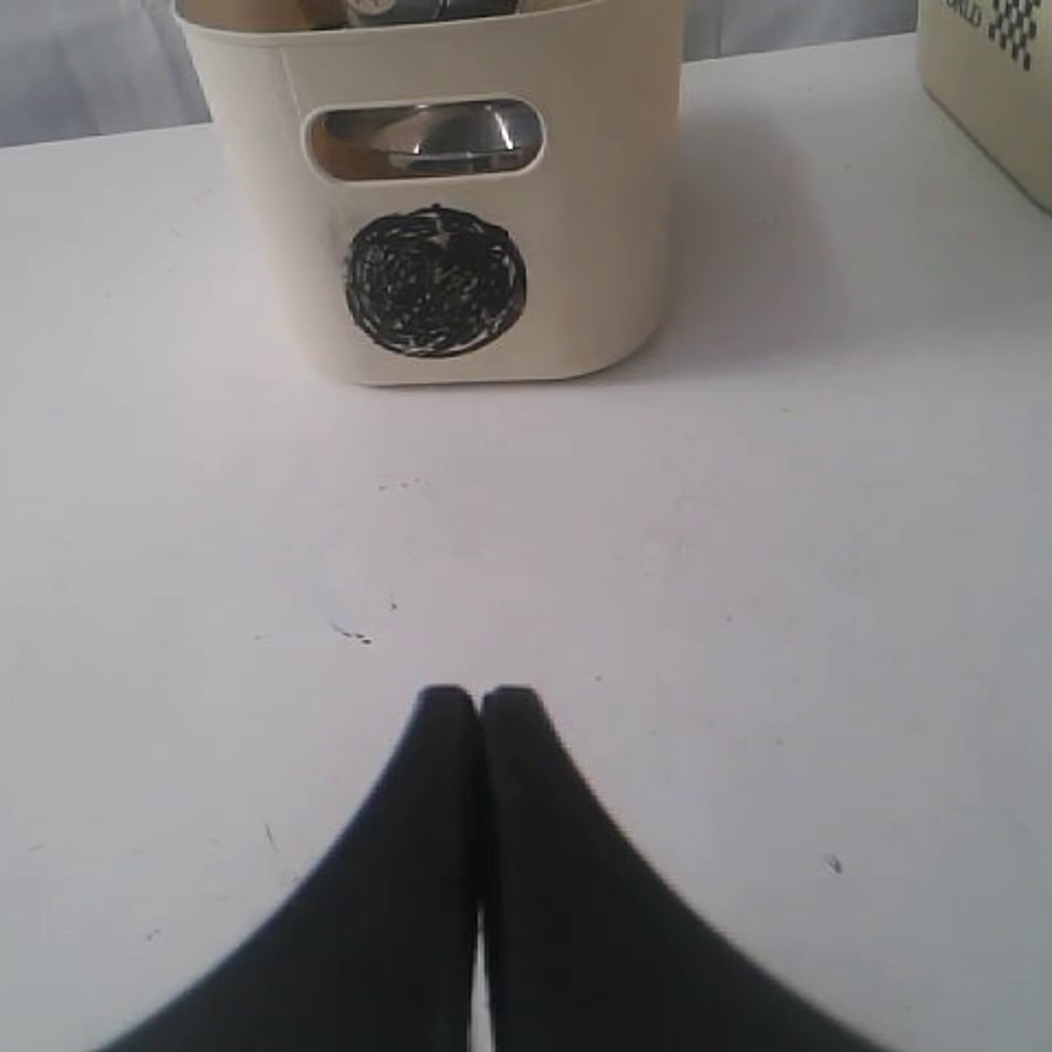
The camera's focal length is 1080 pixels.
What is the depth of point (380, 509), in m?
0.38
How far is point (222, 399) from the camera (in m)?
0.45
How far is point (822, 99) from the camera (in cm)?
61.1
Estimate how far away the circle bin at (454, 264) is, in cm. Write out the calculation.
Actual span ≈ 15.5 cm
Edges: (242, 192), (671, 192)
Apparent span = 671 - 242 = 429 px
Distance from the camera = focal length * actual span / apparent span = 1080 * 15.5 / 429 = 39.0 cm
